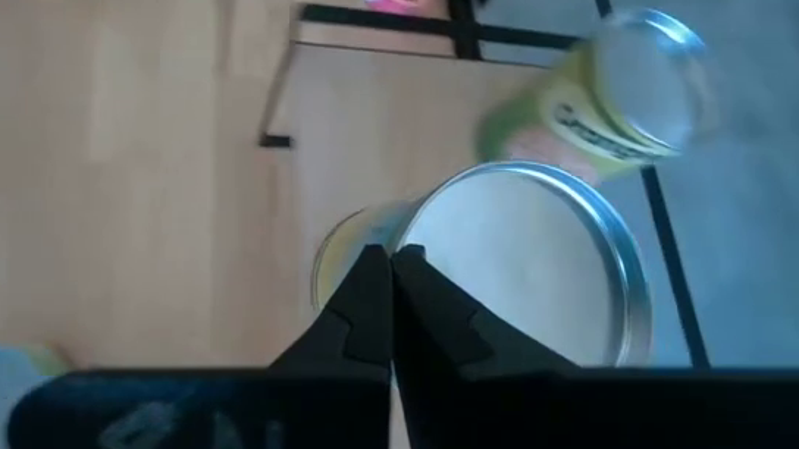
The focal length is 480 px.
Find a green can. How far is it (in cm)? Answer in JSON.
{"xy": [611, 113], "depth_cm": 19.6}
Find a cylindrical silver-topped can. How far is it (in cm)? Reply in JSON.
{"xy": [520, 232], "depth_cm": 12.2}
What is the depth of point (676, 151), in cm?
20.1
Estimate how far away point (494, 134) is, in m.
0.271
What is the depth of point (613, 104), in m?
0.195
